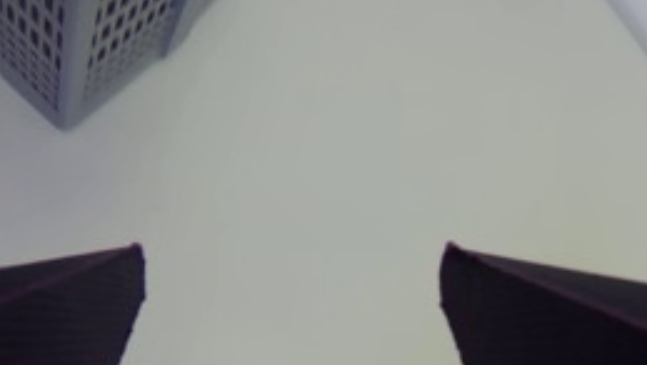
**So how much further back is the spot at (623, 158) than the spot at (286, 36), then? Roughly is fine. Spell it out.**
Four inches

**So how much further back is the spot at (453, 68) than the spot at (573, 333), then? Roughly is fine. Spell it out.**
Twelve inches

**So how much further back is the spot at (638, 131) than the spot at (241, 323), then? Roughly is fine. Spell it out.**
Eight inches

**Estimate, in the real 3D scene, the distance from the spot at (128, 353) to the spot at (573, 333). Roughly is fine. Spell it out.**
Eight inches

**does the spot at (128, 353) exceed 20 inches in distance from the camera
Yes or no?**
No

